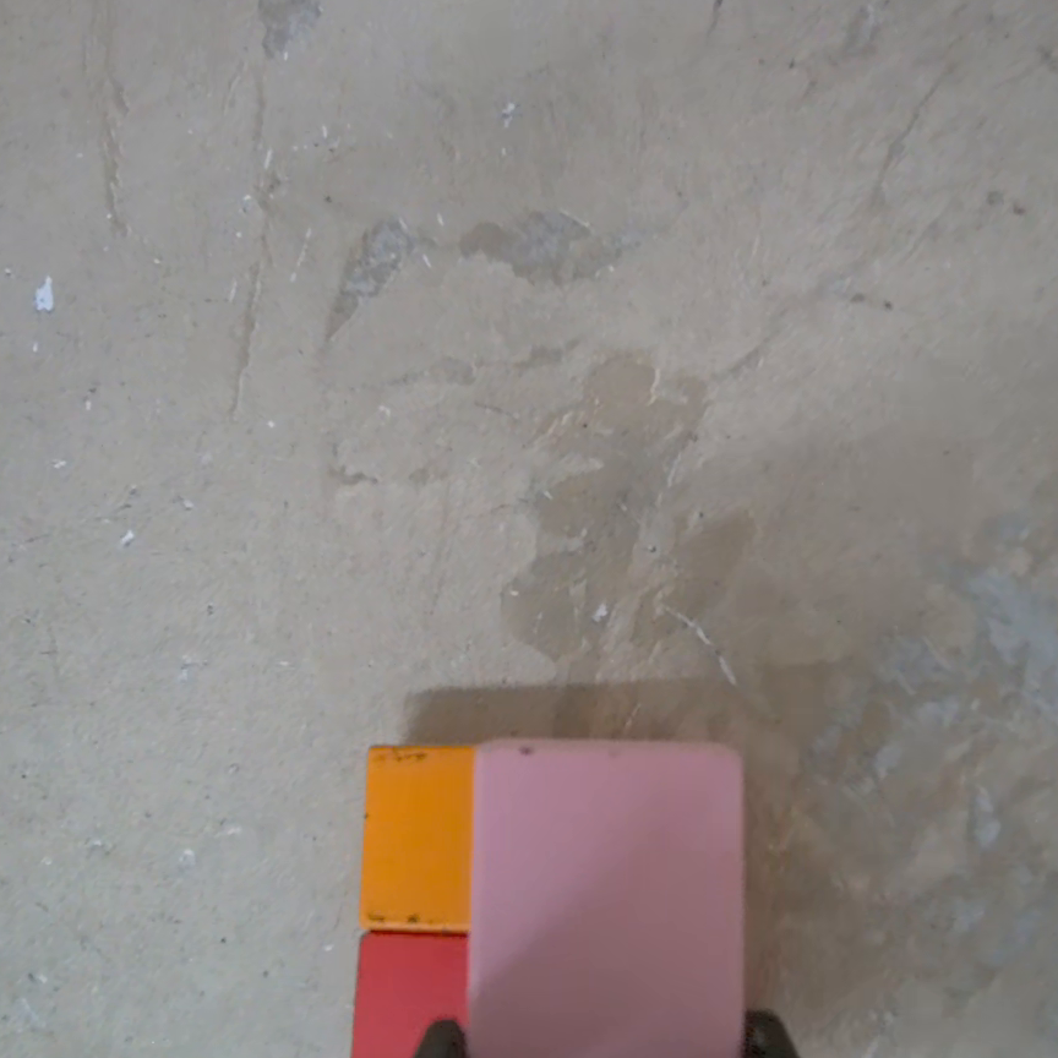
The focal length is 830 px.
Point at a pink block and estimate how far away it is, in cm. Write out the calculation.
Pixel: (609, 828)
Endpoints: (468, 1040), (741, 1041)
Apparent size = √((741 − 468)² + (1041 − 1040)²) = 273 px
True size ≈ 2.7 cm
Depth = focal length × true size / apparent size = 830 × 2.7 / 273 = 8.2 cm
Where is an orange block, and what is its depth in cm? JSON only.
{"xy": [421, 781], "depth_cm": 14.2}
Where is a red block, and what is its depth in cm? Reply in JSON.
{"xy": [413, 965], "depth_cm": 13.6}
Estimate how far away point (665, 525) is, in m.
0.156
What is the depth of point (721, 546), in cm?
15.3
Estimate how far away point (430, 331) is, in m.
0.175
